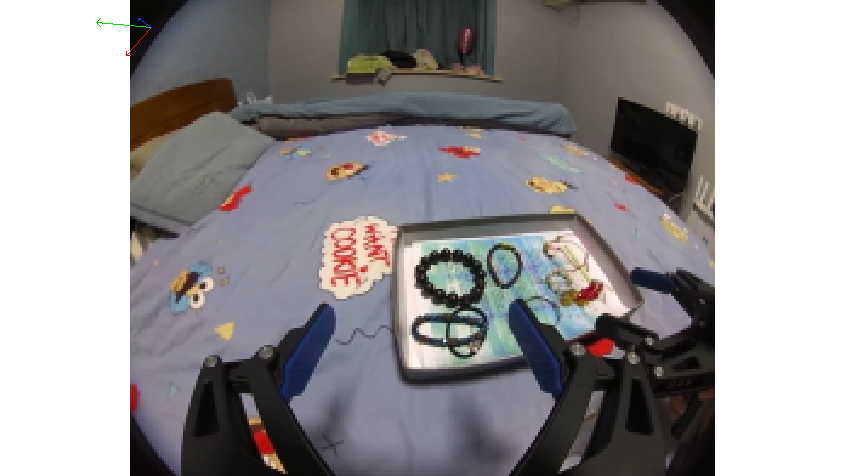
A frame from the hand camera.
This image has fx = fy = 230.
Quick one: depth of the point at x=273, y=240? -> Approximately 30.5 centimeters.
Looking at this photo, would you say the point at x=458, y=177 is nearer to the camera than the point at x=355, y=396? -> Nope
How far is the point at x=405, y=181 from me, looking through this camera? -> Roughly 47.4 centimeters from the viewpoint.
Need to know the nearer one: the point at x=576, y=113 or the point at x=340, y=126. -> The point at x=340, y=126, by the look of it.
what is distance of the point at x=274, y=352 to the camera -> 6.4 centimeters or so.
